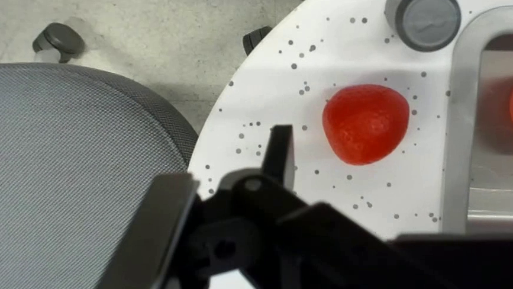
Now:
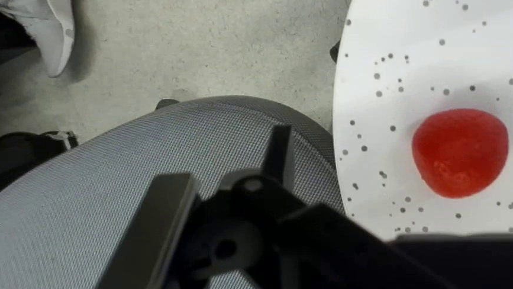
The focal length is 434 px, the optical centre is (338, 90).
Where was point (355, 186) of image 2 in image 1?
hidden
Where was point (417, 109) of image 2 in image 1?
hidden
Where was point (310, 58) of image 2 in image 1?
[223, 35]
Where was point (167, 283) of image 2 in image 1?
on the gripper
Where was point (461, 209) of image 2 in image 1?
hidden
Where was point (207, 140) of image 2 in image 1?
[76, 114]
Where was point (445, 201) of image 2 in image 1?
hidden
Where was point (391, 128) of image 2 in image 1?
hidden
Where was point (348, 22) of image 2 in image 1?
[228, 83]
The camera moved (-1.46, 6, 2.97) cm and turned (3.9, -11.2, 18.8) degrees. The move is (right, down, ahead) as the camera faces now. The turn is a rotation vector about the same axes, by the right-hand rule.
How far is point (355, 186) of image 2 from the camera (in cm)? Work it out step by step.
In image 1: hidden, so can't triangulate
Depth ≈ 24.2 cm
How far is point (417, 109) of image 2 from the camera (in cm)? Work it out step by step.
In image 1: hidden, so can't triangulate
Depth ≈ 22.8 cm
